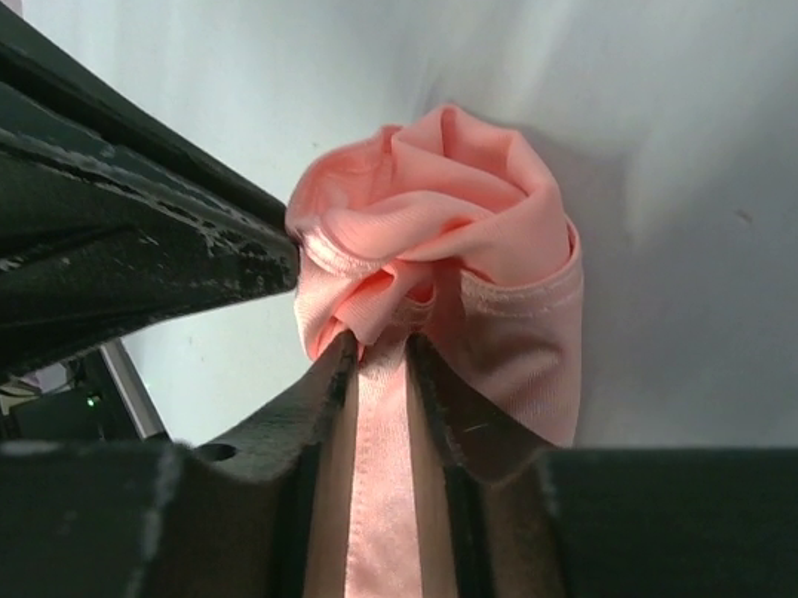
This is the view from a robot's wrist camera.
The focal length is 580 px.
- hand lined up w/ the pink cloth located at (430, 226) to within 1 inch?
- no
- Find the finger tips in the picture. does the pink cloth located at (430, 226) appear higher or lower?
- The pink cloth located at (430, 226) is higher in the picture.
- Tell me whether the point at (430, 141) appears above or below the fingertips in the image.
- The point at (430, 141) appears above the fingertips in the image.
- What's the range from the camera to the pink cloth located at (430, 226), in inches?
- Roughly 5 inches from the viewpoint.
